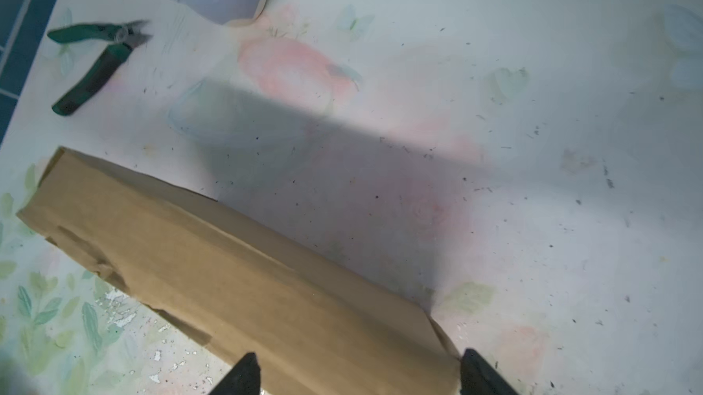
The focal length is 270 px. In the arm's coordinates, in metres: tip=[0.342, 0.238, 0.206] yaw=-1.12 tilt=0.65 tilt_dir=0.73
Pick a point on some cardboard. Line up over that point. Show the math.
Cardboard: at (141, 234)
Spot straight below the gripper: (390, 294)
Offset right in the picture ~ -0.142 m
Offset up in the picture ~ 0.050 m
Picture right, in the arm's axes = (cos(yaw), sin(yaw)) = (cos(-1.12), sin(-1.12)) = (0.436, -0.900)
Picture up, in the arm's axes = (-sin(yaw), cos(yaw)) = (0.900, 0.436)
Move = offset right * picture right + offset up * picture up = -0.142 * (0.436, -0.900) + 0.050 * (0.900, 0.436) = (-0.017, 0.150) m
New position = tip + move = (0.342, 0.238) + (-0.017, 0.150) = (0.325, 0.388) m
Distance to move = sqrt((-0.017)**2 + 0.150**2) = 0.151 m
Lined up already (within 0.02 m)? 0.151 >= 0.02, so no
